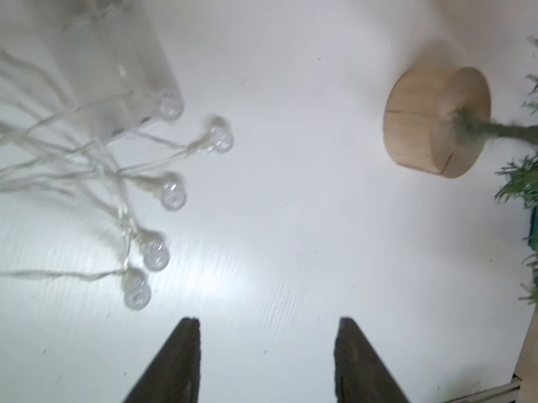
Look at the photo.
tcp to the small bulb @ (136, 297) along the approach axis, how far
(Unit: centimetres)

The small bulb @ (136, 297): 8.5 centimetres.

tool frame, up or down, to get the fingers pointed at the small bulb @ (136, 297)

Go down.

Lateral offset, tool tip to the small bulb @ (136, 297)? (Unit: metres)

Best guess: 0.088 metres left.

